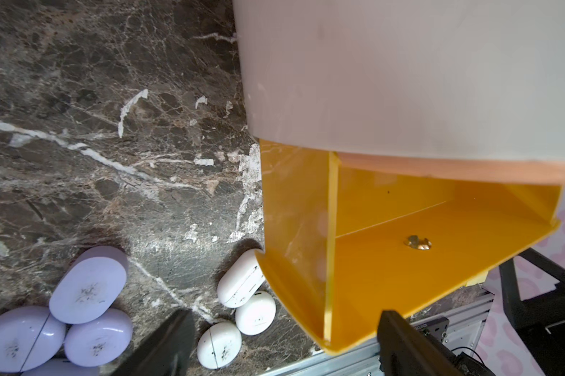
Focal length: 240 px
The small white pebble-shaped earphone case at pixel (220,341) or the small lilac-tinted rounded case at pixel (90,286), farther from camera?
The small white pebble-shaped earphone case
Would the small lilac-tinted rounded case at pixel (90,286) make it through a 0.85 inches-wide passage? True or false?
False
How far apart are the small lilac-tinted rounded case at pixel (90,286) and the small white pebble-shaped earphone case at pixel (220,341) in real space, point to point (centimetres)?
Approx. 14.2 centimetres
